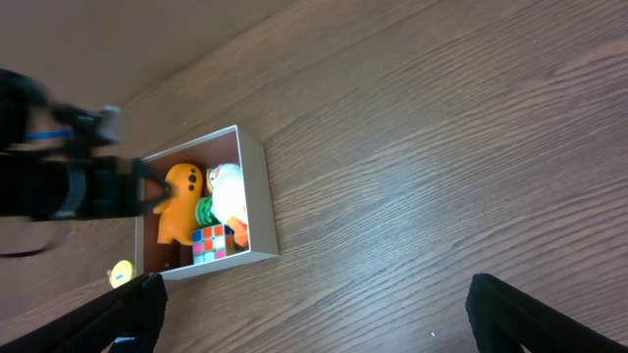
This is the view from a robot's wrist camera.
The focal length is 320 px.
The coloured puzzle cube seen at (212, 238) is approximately 6.4 centimeters in width.
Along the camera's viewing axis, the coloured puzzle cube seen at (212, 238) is 47.3 centimeters out.
